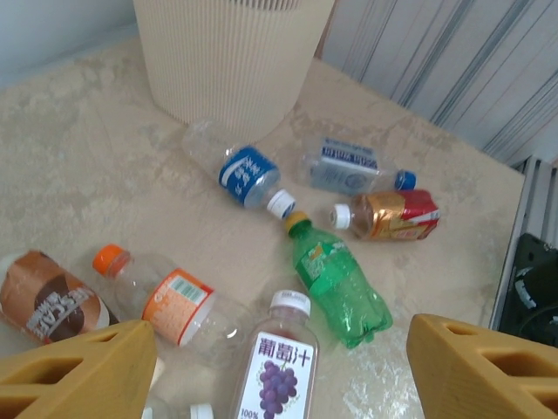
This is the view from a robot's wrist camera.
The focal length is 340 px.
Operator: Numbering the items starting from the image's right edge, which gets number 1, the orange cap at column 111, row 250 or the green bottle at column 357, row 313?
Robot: The green bottle.
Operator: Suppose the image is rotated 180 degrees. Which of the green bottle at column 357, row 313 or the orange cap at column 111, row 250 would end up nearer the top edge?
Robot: The green bottle.
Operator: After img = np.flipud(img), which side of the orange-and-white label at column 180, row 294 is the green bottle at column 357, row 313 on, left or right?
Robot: Right.
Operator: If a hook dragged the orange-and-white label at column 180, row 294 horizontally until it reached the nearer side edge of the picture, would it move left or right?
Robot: Left.
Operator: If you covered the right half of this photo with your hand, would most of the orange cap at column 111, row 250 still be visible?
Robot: Yes.
